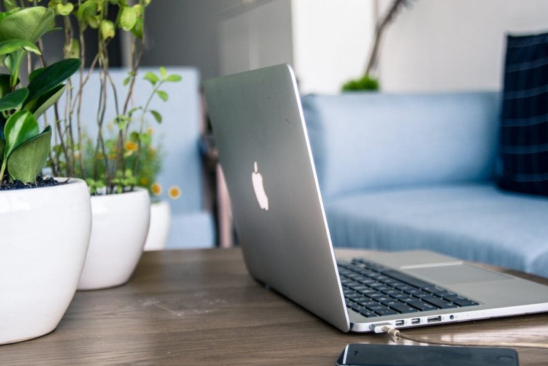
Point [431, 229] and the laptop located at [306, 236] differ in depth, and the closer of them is the laptop located at [306, 236].
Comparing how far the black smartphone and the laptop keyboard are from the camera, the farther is the laptop keyboard.
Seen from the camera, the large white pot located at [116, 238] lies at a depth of 106.1 cm.
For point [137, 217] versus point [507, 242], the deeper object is point [507, 242].
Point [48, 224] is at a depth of 85.3 cm.
